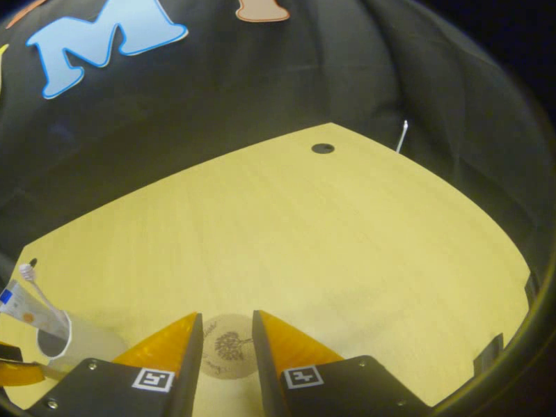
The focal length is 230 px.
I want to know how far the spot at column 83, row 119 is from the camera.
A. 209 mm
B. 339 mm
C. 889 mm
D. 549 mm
B

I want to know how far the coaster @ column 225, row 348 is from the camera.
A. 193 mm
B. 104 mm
A

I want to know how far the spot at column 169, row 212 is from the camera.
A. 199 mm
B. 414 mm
B

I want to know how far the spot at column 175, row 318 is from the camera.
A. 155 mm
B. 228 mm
B

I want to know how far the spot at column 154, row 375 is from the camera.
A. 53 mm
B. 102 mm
A

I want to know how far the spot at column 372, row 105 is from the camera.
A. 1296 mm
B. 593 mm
B

